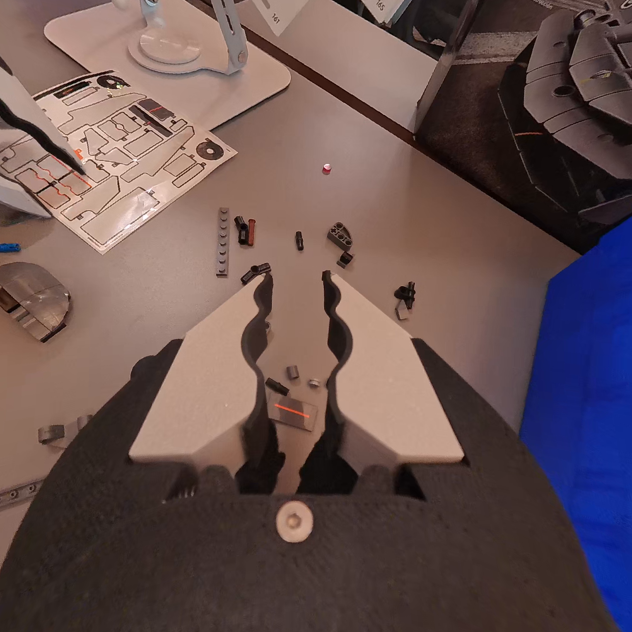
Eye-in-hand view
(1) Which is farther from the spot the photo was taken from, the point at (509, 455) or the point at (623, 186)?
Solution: I'd go with the point at (623, 186).
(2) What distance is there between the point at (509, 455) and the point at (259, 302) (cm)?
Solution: Just about 8.2 centimetres.
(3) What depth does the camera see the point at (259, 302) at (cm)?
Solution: Maybe 11.2 centimetres.
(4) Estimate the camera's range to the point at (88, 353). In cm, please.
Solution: About 19.2 centimetres.
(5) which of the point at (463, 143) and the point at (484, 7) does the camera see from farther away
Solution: The point at (463, 143) sits farther back.
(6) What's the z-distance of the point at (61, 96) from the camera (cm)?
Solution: 26.2 centimetres or so.
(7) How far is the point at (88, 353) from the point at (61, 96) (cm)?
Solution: The distance is about 24.9 centimetres.
